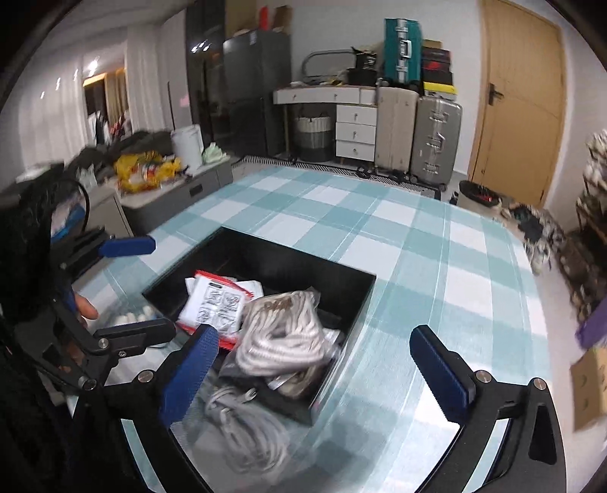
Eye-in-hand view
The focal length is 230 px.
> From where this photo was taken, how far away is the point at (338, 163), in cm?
196.7 centimetres.
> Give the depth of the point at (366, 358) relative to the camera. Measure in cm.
20.5 centimetres.
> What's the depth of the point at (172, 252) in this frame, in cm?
32.9 centimetres.
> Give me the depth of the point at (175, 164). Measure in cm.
81.1 centimetres.
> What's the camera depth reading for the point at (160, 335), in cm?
11.4 centimetres.
